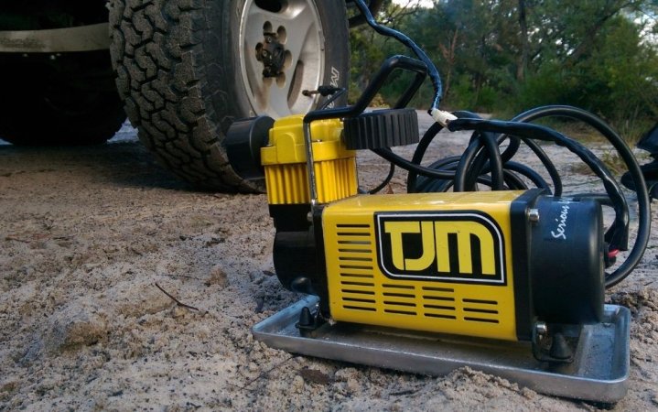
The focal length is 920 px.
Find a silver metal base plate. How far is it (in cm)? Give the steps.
Position in the image: (469, 352)
Endpoints: (252, 330), (628, 368)
Size in pixels = sqrt((628 - 252)**2 + (368 - 330)**2) = 378 px
Physical size ~ 27.6 cm
Depth = focal length * physical size / size in pixels = 920 * 27.6 / 378 = 67.2 cm
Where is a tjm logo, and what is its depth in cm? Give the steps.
Position in the image: (441, 246)
Endpoints: (377, 239), (504, 254)
Size in pixels = sqrt((504 - 377)**2 + (254 - 239)**2) = 128 px
Physical size ~ 9.1 cm
Depth = focal length * physical size / size in pixels = 920 * 9.1 / 128 = 65.4 cm
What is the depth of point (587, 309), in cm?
62.6
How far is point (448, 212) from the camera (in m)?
0.651
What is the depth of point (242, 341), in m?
0.738
